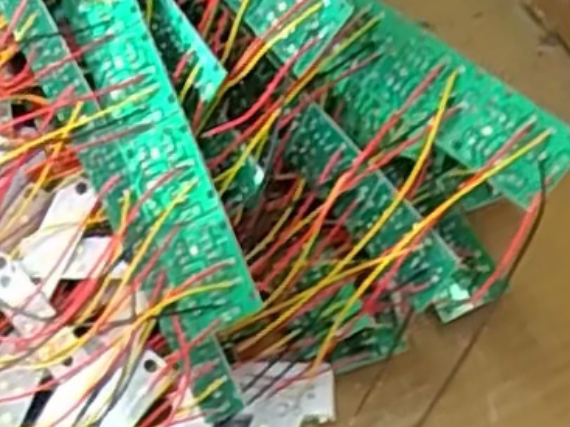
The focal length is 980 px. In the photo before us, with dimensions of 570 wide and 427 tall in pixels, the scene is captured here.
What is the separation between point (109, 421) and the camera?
33.0 cm

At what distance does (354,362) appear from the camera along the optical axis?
0.346 meters

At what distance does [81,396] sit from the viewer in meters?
0.333

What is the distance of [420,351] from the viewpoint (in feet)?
1.189

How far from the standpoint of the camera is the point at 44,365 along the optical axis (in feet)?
1.109

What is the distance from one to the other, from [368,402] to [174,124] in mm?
121

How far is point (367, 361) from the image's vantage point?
1.141 feet

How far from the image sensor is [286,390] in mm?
342

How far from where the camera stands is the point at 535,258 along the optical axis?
38.7 centimetres

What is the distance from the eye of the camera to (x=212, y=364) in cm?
32.1

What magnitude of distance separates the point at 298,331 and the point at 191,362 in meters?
0.037

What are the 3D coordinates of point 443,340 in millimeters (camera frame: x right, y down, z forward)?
(56, 46, 363)

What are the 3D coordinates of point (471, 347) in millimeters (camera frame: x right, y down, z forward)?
(66, 48, 363)

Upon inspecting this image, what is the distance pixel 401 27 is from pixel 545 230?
0.383 feet

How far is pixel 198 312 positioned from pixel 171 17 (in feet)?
0.325

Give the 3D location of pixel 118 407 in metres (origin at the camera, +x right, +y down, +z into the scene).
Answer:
(-0.057, 0.067, 0.331)

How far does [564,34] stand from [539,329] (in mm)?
146

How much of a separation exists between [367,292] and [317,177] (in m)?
0.040
